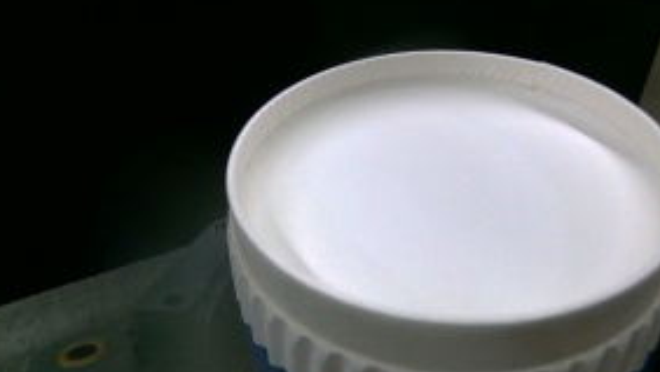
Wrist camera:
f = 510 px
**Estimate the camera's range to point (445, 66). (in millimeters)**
Roughly 92 millimetres.

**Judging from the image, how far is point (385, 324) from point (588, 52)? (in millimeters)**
About 1268 millimetres.

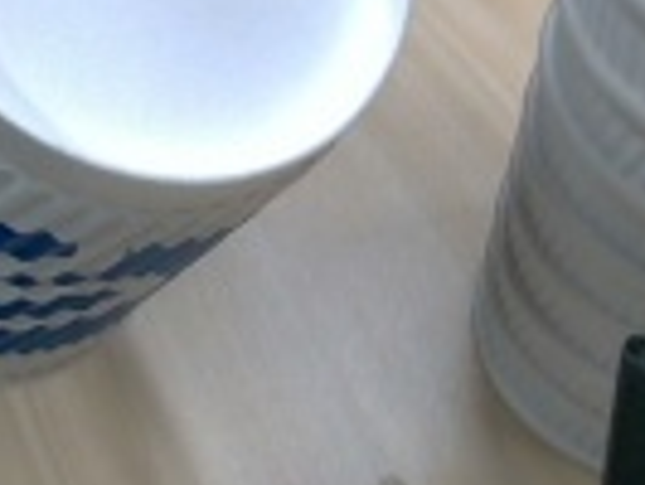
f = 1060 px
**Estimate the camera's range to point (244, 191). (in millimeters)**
Roughly 112 millimetres.

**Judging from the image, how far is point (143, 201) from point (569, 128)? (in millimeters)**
About 88 millimetres.

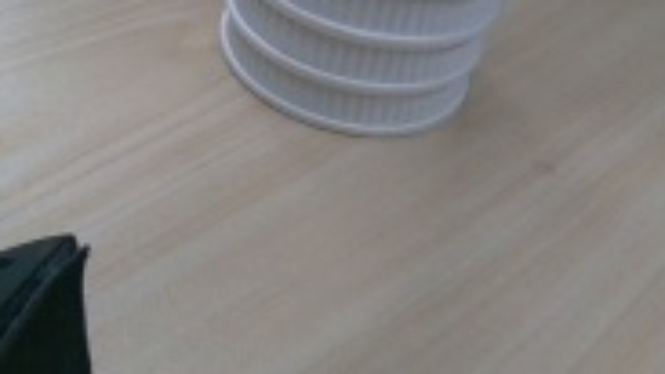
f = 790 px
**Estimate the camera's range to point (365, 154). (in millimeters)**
Roughly 221 millimetres.

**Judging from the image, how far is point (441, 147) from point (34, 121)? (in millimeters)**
About 112 millimetres.

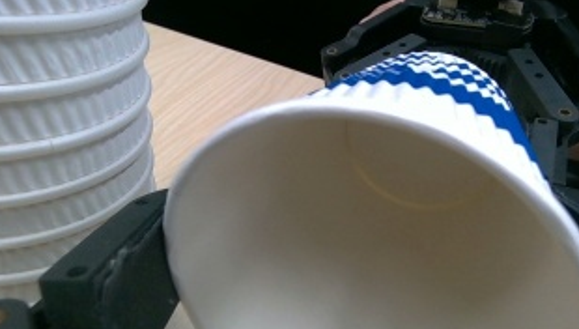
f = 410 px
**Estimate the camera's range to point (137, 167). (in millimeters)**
Roughly 142 millimetres.

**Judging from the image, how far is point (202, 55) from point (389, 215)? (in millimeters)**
About 463 millimetres.

